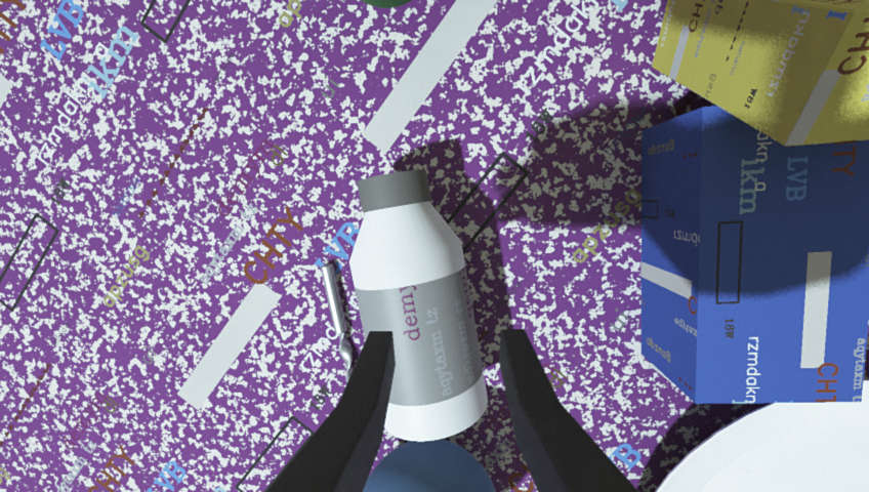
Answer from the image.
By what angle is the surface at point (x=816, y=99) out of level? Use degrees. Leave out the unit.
31
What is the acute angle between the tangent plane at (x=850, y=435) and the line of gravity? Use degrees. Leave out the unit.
90
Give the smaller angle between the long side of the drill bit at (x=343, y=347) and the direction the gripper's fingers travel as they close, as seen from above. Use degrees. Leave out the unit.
81
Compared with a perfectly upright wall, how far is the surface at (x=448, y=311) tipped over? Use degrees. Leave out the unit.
49
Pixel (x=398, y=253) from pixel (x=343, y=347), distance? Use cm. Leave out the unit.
8.1
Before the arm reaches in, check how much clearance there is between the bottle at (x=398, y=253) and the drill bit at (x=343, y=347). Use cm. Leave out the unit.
2.3
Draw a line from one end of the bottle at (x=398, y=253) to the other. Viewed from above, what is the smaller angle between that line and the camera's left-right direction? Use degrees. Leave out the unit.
80
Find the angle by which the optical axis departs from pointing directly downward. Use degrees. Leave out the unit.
10
